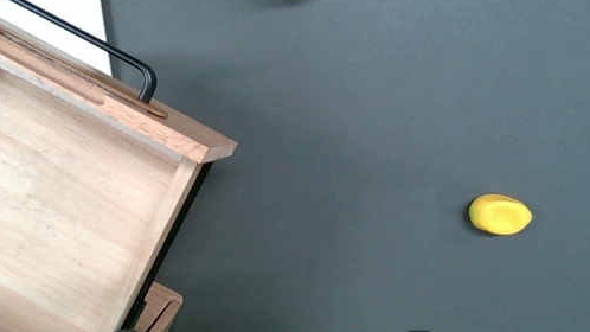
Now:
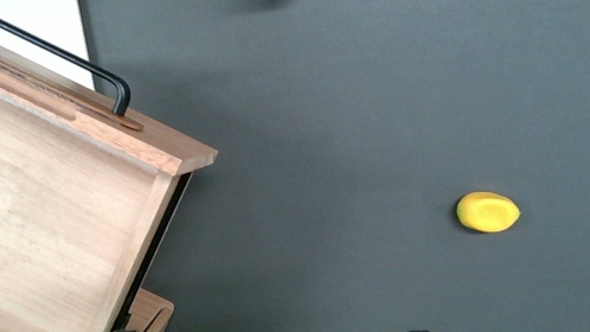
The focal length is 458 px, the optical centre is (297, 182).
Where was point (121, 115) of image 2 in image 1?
[147, 102]
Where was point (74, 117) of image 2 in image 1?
[102, 102]
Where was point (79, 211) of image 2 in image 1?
[98, 198]
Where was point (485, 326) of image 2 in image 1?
[492, 329]
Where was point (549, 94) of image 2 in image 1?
[565, 99]
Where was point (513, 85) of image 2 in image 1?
[529, 90]
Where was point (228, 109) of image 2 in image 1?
[244, 104]
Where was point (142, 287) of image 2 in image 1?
[156, 277]
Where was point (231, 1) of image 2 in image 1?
out of view
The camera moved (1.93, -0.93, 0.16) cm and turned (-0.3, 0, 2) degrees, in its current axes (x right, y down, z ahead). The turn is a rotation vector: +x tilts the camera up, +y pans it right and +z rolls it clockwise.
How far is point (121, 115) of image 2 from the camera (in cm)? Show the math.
Same point in image 1: (147, 102)
Lens distortion: small
Corrected for the turn = (147, 102) rotated by (0.3, 0, -2) degrees = (144, 105)
Shift in x = 144 − 121 = 23 px
Pixels from centre = 144 − 297 = -153 px
Depth = (focal length × move right − pixels from centre × move ahead) / shift = (458 × 1.93 − (-153) × 0.16) / 23 = (883.94 − (-24.48)) / 23 = 908.42 / 23 = 39.5 cm
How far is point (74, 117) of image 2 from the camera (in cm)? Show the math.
Same point in image 1: (102, 102)
Lens distortion: small
Corrected for the turn = (102, 102) rotated by (0.3, 0, -2) degrees = (99, 106)
Shift in x = 99 − 74 = 25 px
Pixels from centre = 99 − 297 = -198 px
Depth = (focal length × move right − pixels from centre × move ahead) / shift = (458 × 1.93 − (-198) × 0.16) / 25 = (883.94 − (-31.68)) / 25 = 915.62 / 25 = 36.6 cm
